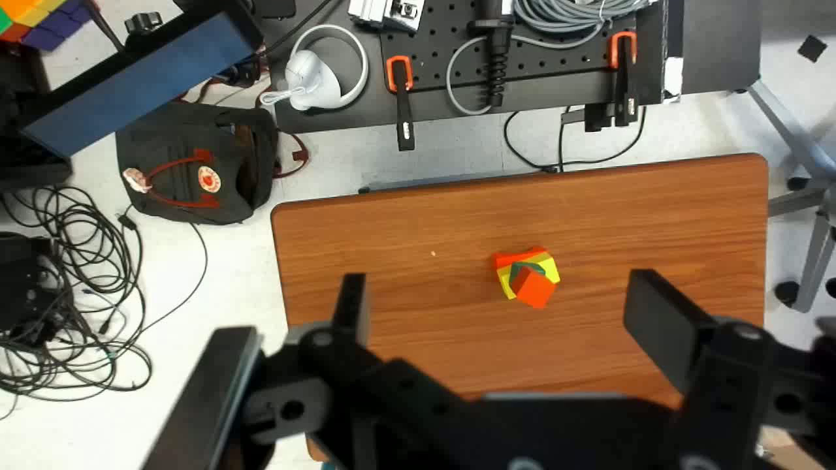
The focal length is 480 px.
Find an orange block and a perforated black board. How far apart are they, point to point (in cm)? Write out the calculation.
Orange block: at (532, 286), depth ≈ 51.7 cm
Perforated black board: at (431, 44), depth ≈ 57.2 cm
Offset in the image plane ≈ 30.3 cm
Depth offset = 57.2 − 51.7 = 5.5 cm
Straight-line distance = √(offset in the image plane² + depth offset²) = √(30.3² + 5.5²) = 30.8 cm
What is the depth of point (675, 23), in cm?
56.1
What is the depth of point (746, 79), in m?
0.591
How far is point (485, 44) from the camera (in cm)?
57.0
